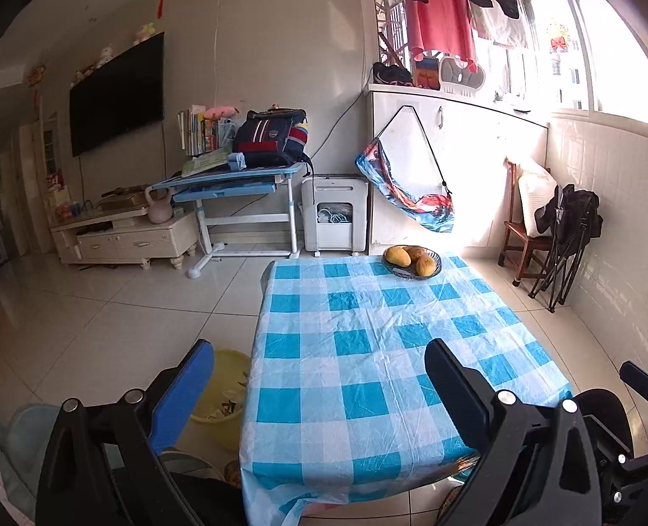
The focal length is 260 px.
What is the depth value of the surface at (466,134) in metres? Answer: 1.165 metres
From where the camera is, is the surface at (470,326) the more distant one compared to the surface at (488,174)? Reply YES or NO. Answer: NO
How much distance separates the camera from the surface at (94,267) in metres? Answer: 1.579 metres
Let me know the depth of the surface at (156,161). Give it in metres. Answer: 1.534 metres
